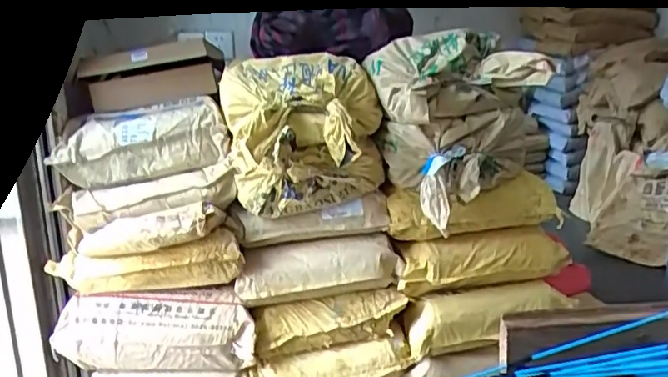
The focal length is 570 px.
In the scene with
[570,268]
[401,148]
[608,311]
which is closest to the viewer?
[608,311]

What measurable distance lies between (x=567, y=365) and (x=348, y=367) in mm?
1062

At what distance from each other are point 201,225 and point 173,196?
0.10 meters

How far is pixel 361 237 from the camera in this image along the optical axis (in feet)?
4.58

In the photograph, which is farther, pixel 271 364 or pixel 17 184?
pixel 271 364

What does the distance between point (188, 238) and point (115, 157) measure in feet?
0.83

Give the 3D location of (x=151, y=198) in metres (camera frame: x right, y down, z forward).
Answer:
(-0.420, 0.024, 1.317)

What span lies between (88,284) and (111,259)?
8.0 centimetres

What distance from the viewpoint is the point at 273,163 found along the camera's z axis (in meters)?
1.26

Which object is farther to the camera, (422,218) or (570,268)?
(570,268)

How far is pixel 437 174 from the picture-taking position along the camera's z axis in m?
1.33

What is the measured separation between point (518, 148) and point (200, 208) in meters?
0.78

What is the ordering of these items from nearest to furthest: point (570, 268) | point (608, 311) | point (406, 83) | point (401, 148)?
1. point (608, 311)
2. point (406, 83)
3. point (401, 148)
4. point (570, 268)

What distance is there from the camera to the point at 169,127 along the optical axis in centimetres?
132.2

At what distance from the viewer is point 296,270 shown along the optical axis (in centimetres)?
136.4

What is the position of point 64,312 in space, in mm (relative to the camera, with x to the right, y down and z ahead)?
(-622, 286, 1323)

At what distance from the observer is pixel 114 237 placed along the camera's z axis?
129.9 centimetres

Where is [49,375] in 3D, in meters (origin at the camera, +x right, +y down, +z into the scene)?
(-0.664, 0.437, 1.338)

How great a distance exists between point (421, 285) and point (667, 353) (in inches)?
38.67

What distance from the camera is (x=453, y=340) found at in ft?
4.55

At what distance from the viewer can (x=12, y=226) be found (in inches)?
50.33

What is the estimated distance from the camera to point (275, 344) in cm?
138.2

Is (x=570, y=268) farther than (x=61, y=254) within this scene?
Yes
